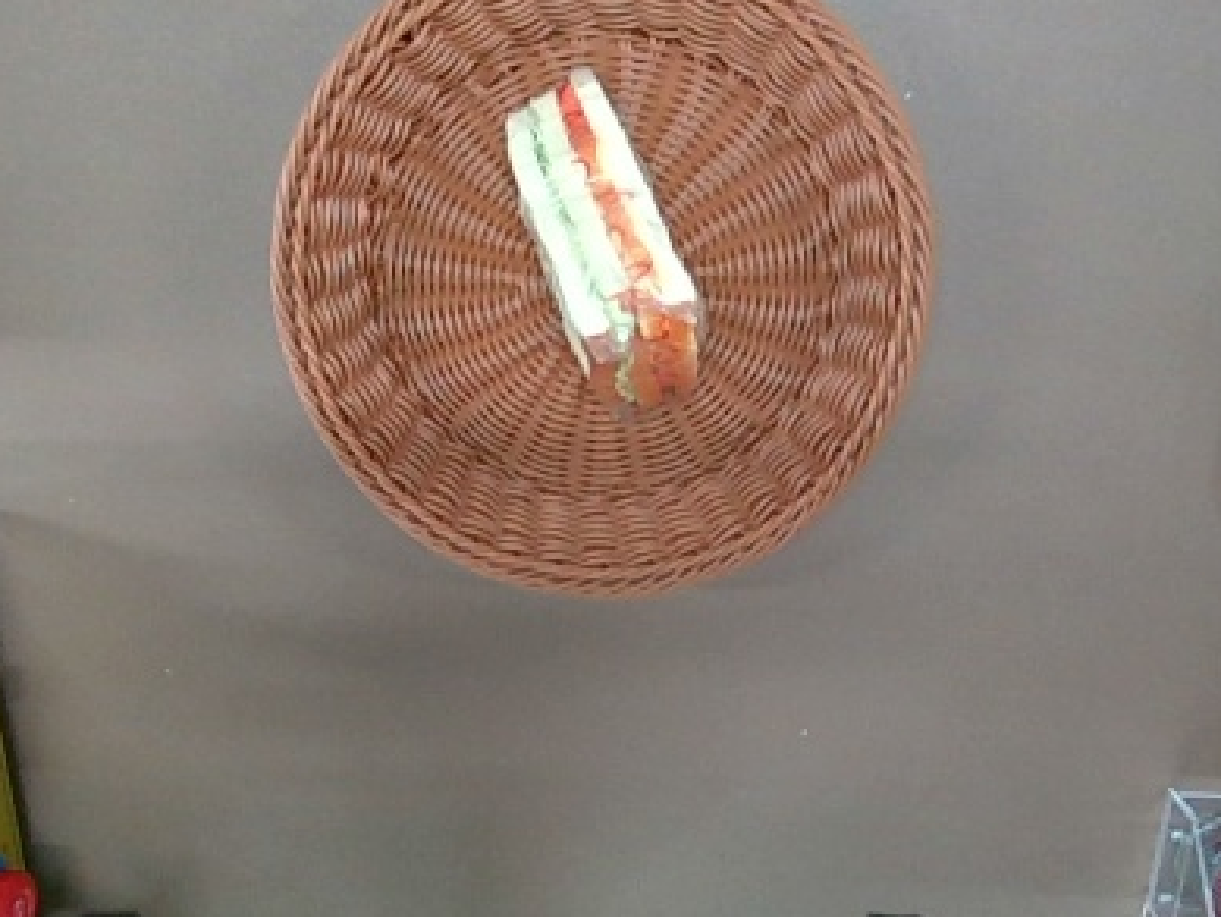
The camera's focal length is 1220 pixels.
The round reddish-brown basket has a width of 29 centimeters.
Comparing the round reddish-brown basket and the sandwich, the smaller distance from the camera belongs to the sandwich.
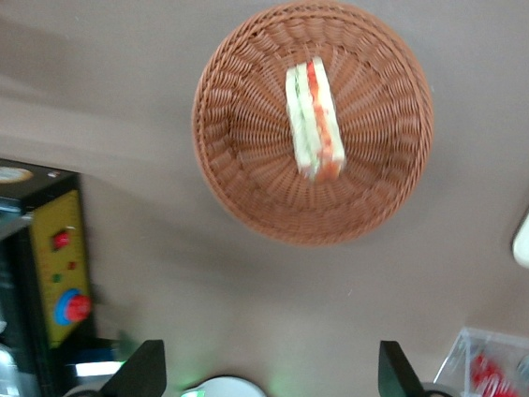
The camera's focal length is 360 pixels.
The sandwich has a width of 5 centimeters.
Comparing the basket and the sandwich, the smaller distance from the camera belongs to the sandwich.
